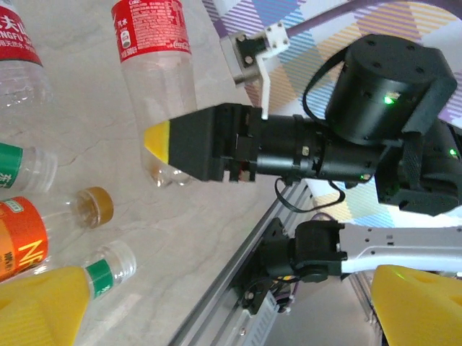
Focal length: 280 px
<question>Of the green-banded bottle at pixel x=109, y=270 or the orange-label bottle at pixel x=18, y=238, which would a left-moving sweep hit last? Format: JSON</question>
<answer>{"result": "the orange-label bottle"}</answer>
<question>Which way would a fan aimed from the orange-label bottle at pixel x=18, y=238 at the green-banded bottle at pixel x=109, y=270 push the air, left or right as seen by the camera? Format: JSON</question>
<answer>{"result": "right"}</answer>
